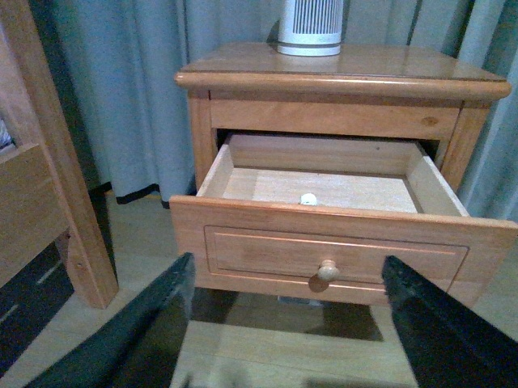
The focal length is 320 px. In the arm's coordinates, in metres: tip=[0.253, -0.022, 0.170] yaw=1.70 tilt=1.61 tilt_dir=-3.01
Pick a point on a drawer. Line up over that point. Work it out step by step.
Drawer: at (267, 243)
Spot straight below the gripper: below the picture
Error right in the picture ≈ 0.005 m
Error up in the picture ≈ 0.229 m
Picture right, in the arm's axes = (cos(yaw), sin(yaw)) = (cos(1.70), sin(1.70)) = (-0.129, 0.992)
Picture up, in the arm's axes = (-sin(yaw), cos(yaw)) = (-0.992, -0.129)
Move = error right × picture right + error up × picture up = 0.005 × (-0.129, 0.992) + 0.229 × (-0.992, -0.129) = (-0.228, -0.025) m
Target = tip + move = (0.253, -0.022) + (-0.228, -0.025) = (0.025, -0.047) m
Length of the move = √((-0.228)² + (-0.025)²) = 0.229 m
Lined up to begin with (within 0.02 m)? 0.229 ≥ 0.02, so no
